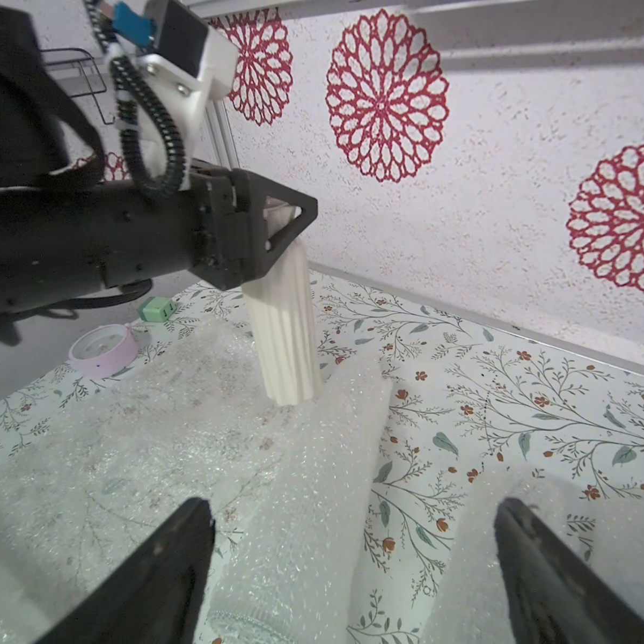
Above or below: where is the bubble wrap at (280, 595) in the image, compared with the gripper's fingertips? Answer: In the image, the bubble wrap at (280, 595) is below the gripper's fingertips.
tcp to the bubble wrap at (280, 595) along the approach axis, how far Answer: About 7.6 centimetres.
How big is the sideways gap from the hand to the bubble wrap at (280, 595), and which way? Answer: For the bubble wrap at (280, 595): 5.0 centimetres to the left.
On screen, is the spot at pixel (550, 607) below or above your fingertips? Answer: The spot at pixel (550, 607) appears below the fingertips in the picture.
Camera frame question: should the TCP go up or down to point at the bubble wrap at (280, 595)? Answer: Down, in the camera frame.
